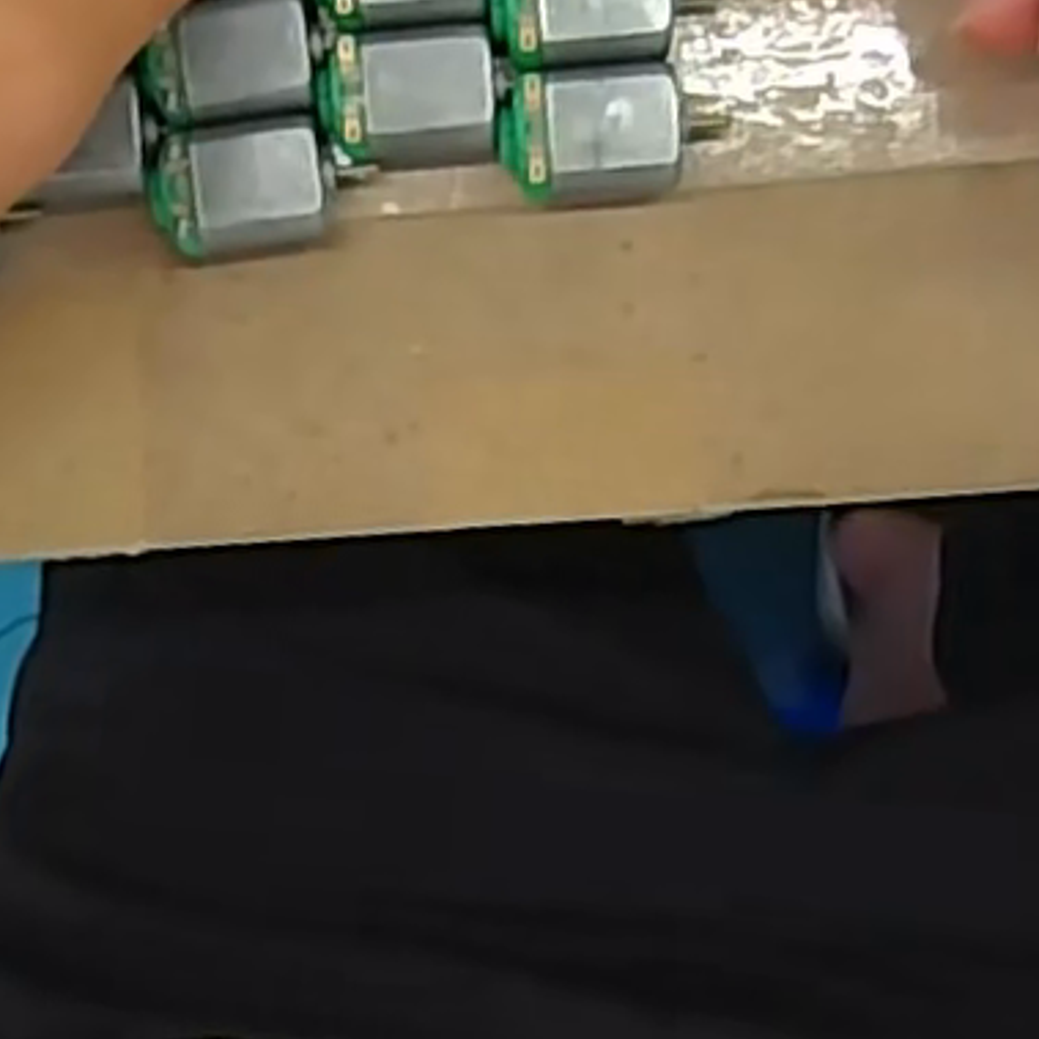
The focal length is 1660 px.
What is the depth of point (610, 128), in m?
0.25
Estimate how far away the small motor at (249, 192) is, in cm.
25.8
